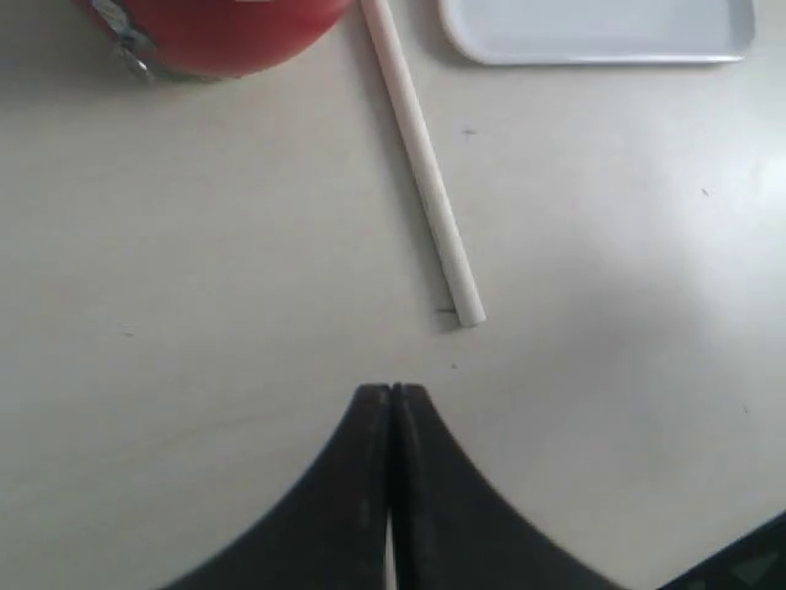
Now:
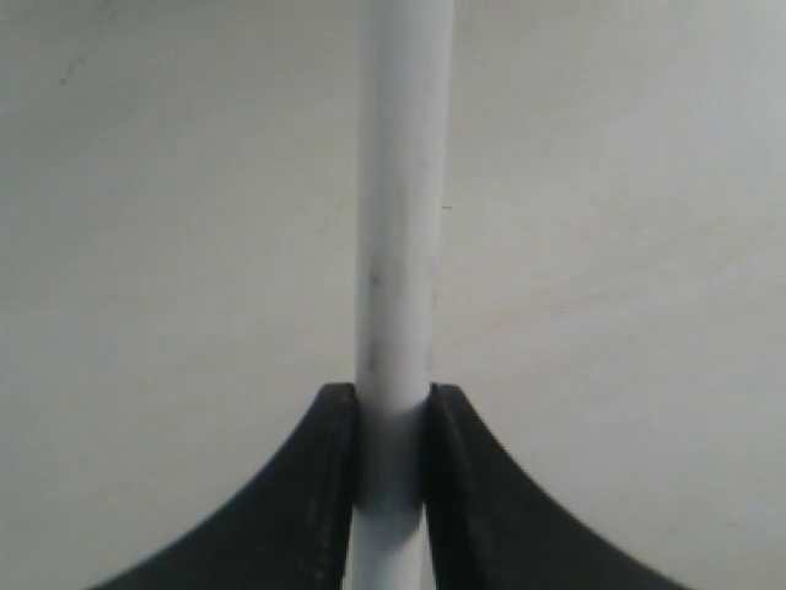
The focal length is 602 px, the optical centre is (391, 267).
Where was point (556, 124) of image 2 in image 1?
[240, 264]
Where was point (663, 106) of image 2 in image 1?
[326, 256]
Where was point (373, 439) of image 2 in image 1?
moved
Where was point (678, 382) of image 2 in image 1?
hidden
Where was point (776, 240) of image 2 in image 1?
[416, 363]
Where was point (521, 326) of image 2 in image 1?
[205, 438]
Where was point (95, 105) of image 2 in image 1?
out of view
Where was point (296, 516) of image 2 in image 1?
on the gripper
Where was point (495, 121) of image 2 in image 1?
[187, 258]
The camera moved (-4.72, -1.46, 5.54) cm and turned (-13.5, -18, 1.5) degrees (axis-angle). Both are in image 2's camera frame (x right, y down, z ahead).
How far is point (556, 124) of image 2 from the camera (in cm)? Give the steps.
In image 1: (240, 264)
Lens distortion: small
Corrected for the turn = (240, 264) rotated by (13.5, 18, -1.5) degrees = (430, 122)
Shift in x = 430 - 556 = -126 px
Pixels from centre = 430 - 391 = 39 px
Depth = (focal length · move right - pixels from centre · move ahead) / shift = (602 · (-4.72) - 39 · 5.54) / (-126) = (-2841.44 - 216.06) / (-126) = -3057.5 / (-126) = 24.3 cm
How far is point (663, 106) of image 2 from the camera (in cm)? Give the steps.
In image 1: (326, 256)
Lens distortion: small
Corrected for the turn = (326, 256) rotated by (13.5, 18, -1.5) degrees = (517, 107)
Shift in x = 517 - 663 = -146 px
Pixels from centre = 517 - 391 = 126 px
Depth = (focal length · move right - pixels from centre · move ahead) / shift = (602 · (-4.72) - 126 · 5.54) / (-146) = (-2841.44 - 698.04) / (-146) = -3539.48 / (-146) = 24.2 cm
